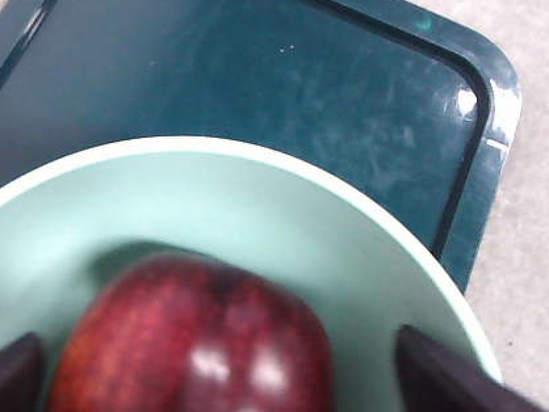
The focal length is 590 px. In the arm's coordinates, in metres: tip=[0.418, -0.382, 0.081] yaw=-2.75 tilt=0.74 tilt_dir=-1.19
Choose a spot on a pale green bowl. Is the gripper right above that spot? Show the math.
Pale green bowl: at (225, 169)
Where the gripper would land: (226, 346)
Gap right in the picture: about 0.000 m
Gap up in the picture: about 0.036 m
Picture right, in the arm's axes = (cos(yaw), sin(yaw)) = (cos(-2.75), sin(-2.75)) = (-0.924, -0.382)
Picture up, in the arm's axes = (-sin(yaw), cos(yaw)) = (0.382, -0.924)
Move = gap right * picture right + gap up * picture up = 0.000 * (-0.924, -0.382) + 0.036 * (0.382, -0.924) = (0.014, -0.033) m
New position = tip + move = (0.418, -0.382) + (0.014, -0.033) = (0.432, -0.415) m
Distance to move = sqrt(0.014^2 + (-0.033)^2) = 0.036 m
Lined up (within 0.02 m)? 0.036 >= 0.02, so no
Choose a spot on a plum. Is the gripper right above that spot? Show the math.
Plum: at (187, 399)
Where the gripper would land: (226, 346)
Gap right in the picture: about -0.008 m
Gap up in the picture: about -0.011 m
Picture right, in the arm's axes = (cos(yaw), sin(yaw)) = (cos(-2.75), sin(-2.75)) = (-0.924, -0.382)
Picture up, in the arm's axes = (-sin(yaw), cos(yaw)) = (0.382, -0.924)
Move = gap right * picture right + gap up * picture up = -0.008 * (-0.924, -0.382) + (-0.011) * (0.382, -0.924) = (0.003, 0.013) m
New position = tip + move = (0.418, -0.382) + (0.003, 0.013) = (0.421, -0.369) m
Distance to move = sqrt(0.003^2 + 0.013^2) = 0.013 m
Lined up (within 0.02 m)? 0.013 < 0.02, so yes
